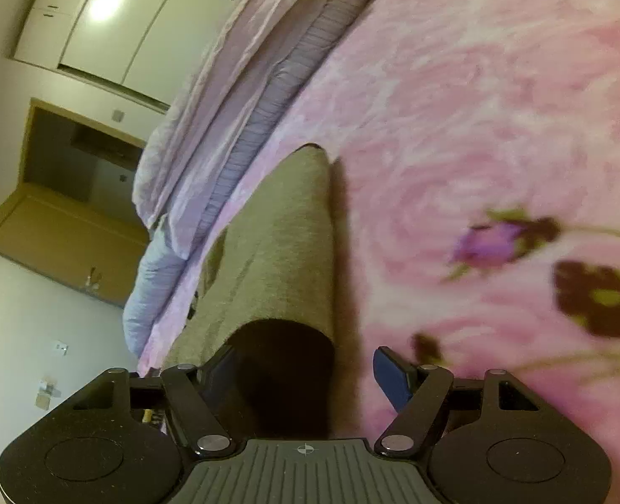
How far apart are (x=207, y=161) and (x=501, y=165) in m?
0.654

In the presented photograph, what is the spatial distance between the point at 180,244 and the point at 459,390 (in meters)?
0.796

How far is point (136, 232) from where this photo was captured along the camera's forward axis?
2.372 metres

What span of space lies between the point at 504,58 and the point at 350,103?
239mm

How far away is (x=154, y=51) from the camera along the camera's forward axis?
1.612 metres

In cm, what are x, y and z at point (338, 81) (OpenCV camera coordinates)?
(4.7, -28.5, 46.5)

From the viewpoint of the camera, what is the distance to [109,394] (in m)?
0.069

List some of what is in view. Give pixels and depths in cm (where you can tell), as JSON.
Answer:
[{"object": "pink rose-patterned blanket", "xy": [452, 125], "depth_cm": 20.9}, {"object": "wooden door", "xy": [54, 221], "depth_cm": 192.4}, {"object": "olive-brown folded garment", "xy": [280, 247]}]

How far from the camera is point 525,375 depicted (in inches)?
4.01

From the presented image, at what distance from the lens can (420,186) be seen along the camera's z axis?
0.216 metres

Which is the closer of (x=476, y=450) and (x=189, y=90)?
(x=476, y=450)

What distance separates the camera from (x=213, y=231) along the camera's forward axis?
767mm

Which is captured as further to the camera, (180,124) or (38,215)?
(38,215)

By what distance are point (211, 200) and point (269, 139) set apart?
21.4cm

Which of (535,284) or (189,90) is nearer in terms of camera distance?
(535,284)

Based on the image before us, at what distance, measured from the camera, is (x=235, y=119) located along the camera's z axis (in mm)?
638

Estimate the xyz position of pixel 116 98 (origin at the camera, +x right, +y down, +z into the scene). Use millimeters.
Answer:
(-1370, -1140, 1744)

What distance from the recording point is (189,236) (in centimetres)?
77.6
